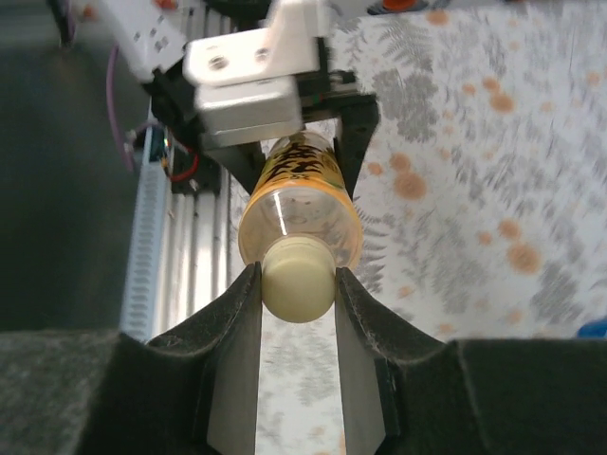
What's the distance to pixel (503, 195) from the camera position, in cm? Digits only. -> 51.7
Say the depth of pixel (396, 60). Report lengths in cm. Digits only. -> 63.4
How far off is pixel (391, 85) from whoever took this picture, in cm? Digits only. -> 61.0
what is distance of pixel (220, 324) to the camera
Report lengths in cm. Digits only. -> 8.5
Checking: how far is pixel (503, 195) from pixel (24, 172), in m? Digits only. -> 0.708
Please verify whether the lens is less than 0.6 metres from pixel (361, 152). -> yes
